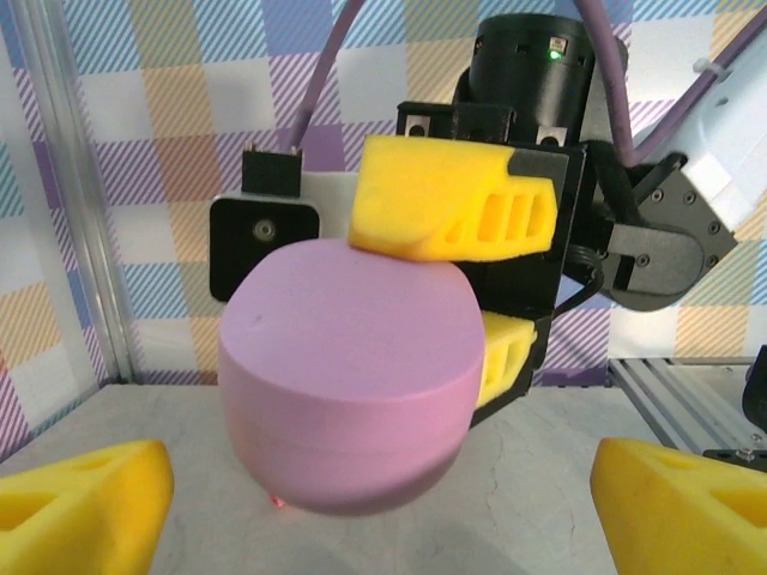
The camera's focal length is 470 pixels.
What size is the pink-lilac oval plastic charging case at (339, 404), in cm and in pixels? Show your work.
Physical size ≈ 4.4 cm
Edges: (317, 512), (372, 254)
Size in the image = √((372 − 317)² + (512 − 254)²) = 264 px
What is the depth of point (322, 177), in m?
0.186
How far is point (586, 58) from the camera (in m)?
0.205
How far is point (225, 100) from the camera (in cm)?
62.0
